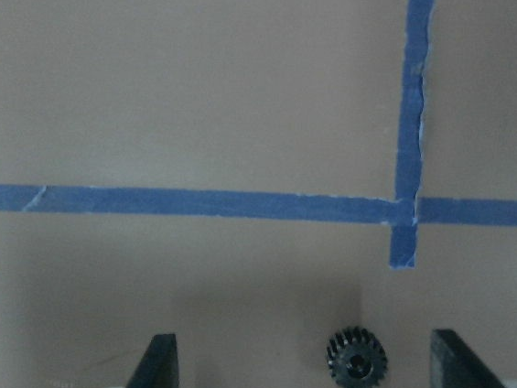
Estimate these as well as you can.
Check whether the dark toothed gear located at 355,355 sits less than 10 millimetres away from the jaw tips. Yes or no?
No.
